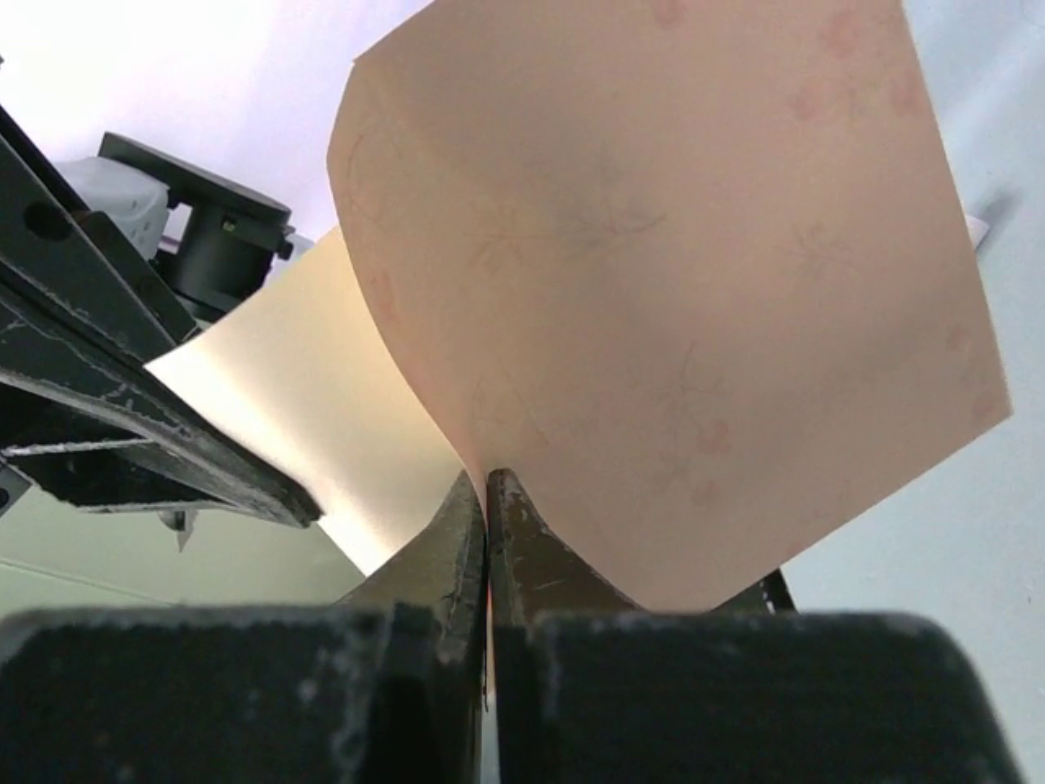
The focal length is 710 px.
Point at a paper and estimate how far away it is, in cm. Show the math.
Pixel: (649, 203)
Endpoints: (392, 356), (954, 194)
Span in pixels = √((954 - 392)² + (356 - 194)²) = 585 px
Physical span ≈ 13.1 cm
Distance from the camera = focal length · physical span / span in pixels = 710 · 13.1 / 585 = 15.9 cm
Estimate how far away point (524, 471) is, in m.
0.147
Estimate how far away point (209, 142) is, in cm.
74.9
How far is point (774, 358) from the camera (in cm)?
15.8
